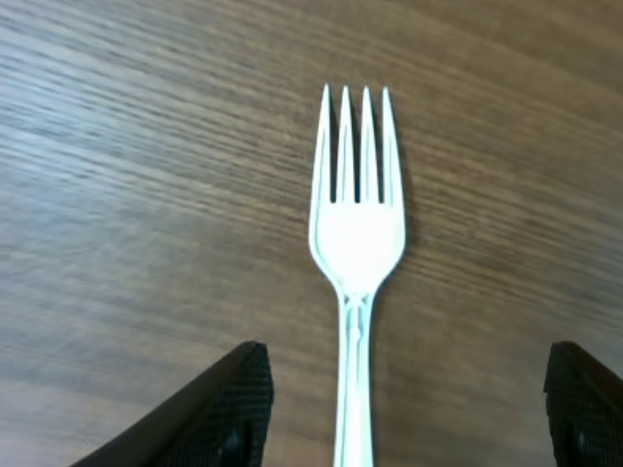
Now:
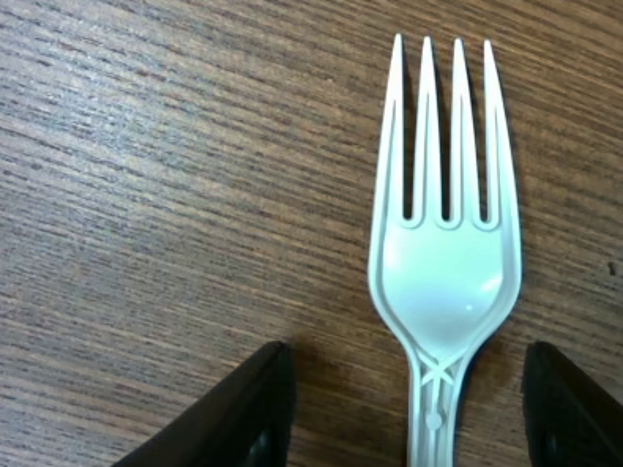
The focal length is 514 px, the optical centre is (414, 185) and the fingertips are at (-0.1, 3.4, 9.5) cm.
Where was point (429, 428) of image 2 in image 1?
[352, 339]
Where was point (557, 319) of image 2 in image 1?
[435, 268]
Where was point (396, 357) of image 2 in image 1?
[330, 294]
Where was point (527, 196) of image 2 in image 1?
[414, 189]
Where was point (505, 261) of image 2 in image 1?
[398, 230]
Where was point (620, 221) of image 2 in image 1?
[476, 203]
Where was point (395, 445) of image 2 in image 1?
[330, 352]
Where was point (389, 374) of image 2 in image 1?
[326, 307]
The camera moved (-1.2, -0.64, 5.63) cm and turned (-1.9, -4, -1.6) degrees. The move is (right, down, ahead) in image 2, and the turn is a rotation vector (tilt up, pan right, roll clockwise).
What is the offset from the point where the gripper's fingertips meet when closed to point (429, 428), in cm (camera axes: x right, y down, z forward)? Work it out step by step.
Match in image 1: (352, 339)
Lens distortion: small
Corrected for the turn = (352, 339) rotated by (1.9, 4, 1.6) degrees = (385, 318)
Shift in y = 318 - 428 = -110 px
Pixels from centre = 318 - 185 = 133 px
Depth = (focal length * move down - pixels from centre * move ahead) / shift = (514 * (-0.64) - 133 * 5.63) / (-110) = (-328.96 - 748.79) / (-110) = -1077.75 / (-110) = 9.8 cm
Right of the camera = (x - centre x) * depth / focal length = (429 - 414) * 9.8 / 514 = 0.3 cm
Down from the camera = (y - centre y) * depth / focal length = (428 - 185) * 9.8 / 514 = 4.6 cm
From the fingertips = (right, down, depth) - fingertips = (0.3, 4.6, 9.8) - (-0.1, 3.4, 9.5) = (0.4, 1.2, 0.3) cm
Is that point where the fingertips would close? maybe
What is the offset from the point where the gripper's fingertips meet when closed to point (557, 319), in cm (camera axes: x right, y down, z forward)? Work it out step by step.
Match in image 1: (435, 268)
Lens distortion: small
Corrected for the turn = (435, 268) rotated by (1.9, 4, 1.6) degrees = (469, 252)
Shift in x = 469 - 557 = -88 px
Pixels from centre = 469 - 414 = 55 px
Depth = (focal length * move right - pixels from centre * move ahead) / shift = (514 * (-1.2) - 55 * 5.63) / (-88) = (-616.8 - 309.65) / (-88) = -926.45 / (-88) = 10.5 cm
Right of the camera = (x - centre x) * depth / focal length = (557 - 414) * 10.5 / 514 = 2.9 cm
Down from the camera = (y - centre y) * depth / focal length = (319 - 185) * 10.5 / 514 = 2.7 cm
From the fingertips = (right, down, depth) - fingertips = (2.9, 2.7, 10.5) - (-0.1, 3.4, 9.5) = (3.0, -0.7, 1.0) cm
Is that point where the fingertips would close? maybe
